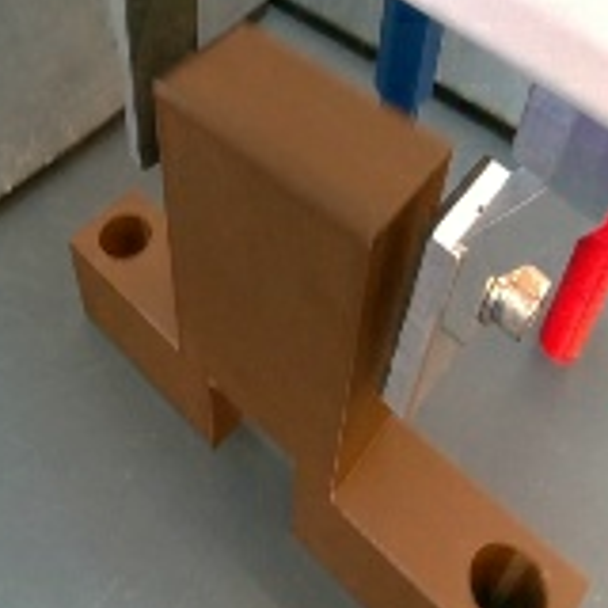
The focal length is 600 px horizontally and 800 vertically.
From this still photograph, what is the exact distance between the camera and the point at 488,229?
0.112 m

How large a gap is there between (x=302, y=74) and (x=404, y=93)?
101 millimetres

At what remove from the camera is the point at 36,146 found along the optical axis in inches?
10.50

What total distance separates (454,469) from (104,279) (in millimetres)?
123

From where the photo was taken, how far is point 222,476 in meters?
0.198

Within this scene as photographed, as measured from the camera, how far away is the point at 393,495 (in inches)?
6.49

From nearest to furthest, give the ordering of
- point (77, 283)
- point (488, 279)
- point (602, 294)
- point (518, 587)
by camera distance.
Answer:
point (488, 279)
point (518, 587)
point (602, 294)
point (77, 283)

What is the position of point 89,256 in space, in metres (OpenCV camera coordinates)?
(-0.076, -0.013, 0.206)

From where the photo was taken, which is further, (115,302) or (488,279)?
(115,302)

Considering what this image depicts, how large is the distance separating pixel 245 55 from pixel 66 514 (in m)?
0.122

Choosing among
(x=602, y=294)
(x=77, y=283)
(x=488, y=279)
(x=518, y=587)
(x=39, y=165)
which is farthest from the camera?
(x=39, y=165)

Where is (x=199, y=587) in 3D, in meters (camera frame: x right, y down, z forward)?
(-0.032, 0.065, 0.177)

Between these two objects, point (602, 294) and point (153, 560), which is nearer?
point (153, 560)

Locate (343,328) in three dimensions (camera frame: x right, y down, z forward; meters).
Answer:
(0.008, 0.004, 0.128)

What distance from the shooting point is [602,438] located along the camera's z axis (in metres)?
0.218

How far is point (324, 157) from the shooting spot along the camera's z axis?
0.125m

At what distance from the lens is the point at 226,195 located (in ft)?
0.445

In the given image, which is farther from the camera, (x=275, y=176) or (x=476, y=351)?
(x=476, y=351)

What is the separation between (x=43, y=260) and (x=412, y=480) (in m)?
0.169

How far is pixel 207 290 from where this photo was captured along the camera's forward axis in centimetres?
15.9

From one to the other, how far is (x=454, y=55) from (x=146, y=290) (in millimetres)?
196

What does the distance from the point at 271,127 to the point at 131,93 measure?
4.7 centimetres

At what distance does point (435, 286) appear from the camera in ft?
0.391
